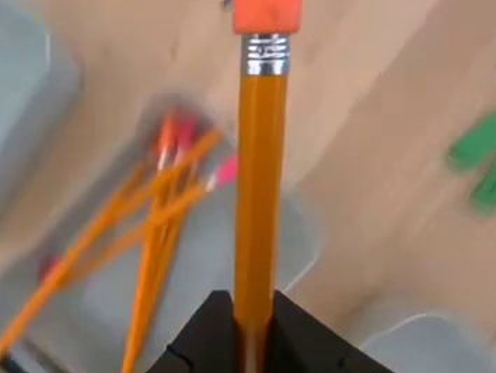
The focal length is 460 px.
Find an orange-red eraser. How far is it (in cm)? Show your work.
Pixel: (268, 21)
Edge pixels: (233, 6), (300, 6)
Span in pixels = 300 - 233 = 67 px
True span ~ 1.1 cm
Depth = focal length * true span / span in pixels = 460 * 1.1 / 67 = 7.6 cm
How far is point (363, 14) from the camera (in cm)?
32.6
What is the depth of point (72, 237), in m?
0.317
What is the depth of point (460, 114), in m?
0.329
